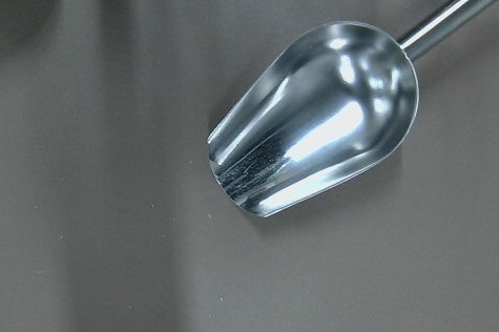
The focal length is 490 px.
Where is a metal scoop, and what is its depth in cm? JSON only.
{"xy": [332, 107], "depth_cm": 33.4}
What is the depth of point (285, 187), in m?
0.343
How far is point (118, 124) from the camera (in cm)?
36.9
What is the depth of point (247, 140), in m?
0.342
